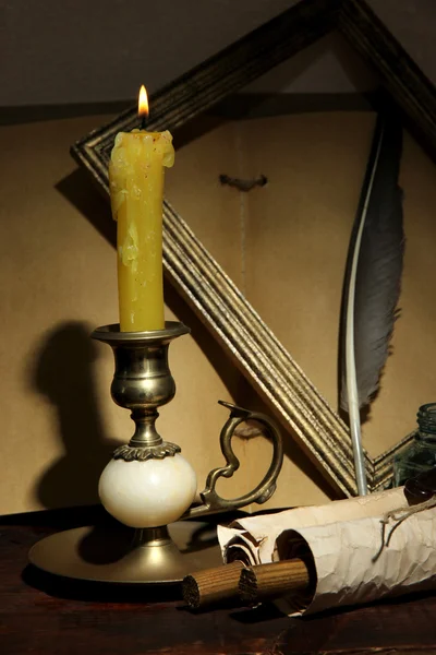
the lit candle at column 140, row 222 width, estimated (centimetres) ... 2.3
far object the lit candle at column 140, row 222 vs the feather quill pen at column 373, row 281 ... feather quill pen
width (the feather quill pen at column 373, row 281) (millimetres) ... 30
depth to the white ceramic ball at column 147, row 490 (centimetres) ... 70.1
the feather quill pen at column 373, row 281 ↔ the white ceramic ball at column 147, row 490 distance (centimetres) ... 21.2
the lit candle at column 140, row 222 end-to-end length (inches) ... 4.5
